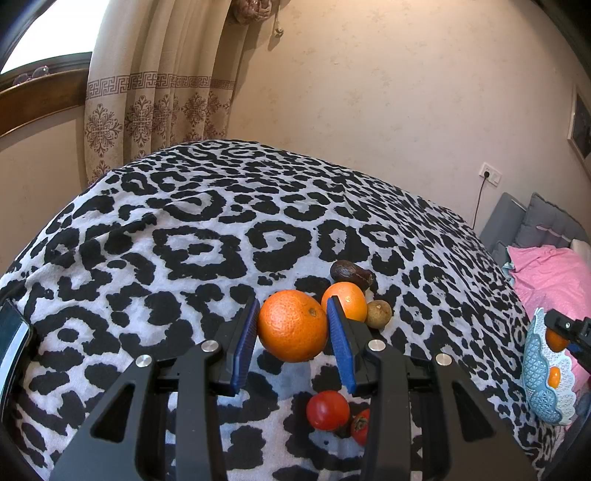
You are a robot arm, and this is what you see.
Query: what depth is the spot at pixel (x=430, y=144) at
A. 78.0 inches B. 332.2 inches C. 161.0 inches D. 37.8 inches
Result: D. 37.8 inches
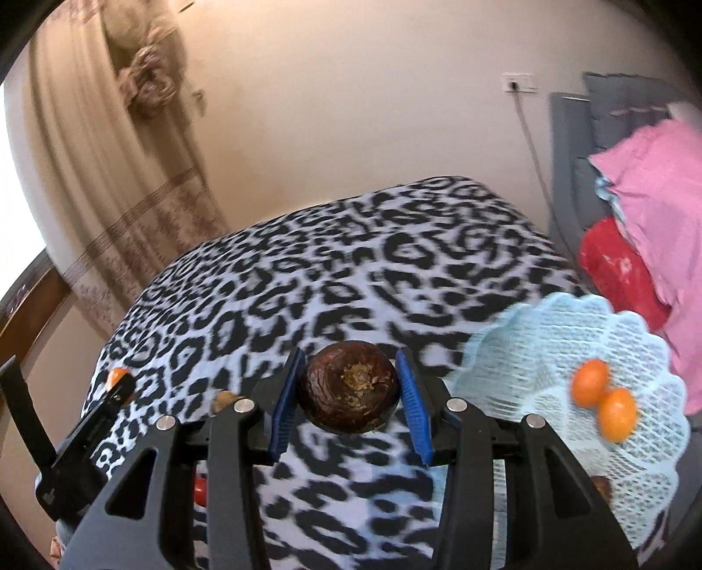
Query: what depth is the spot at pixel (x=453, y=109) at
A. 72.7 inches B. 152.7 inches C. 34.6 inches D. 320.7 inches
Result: C. 34.6 inches
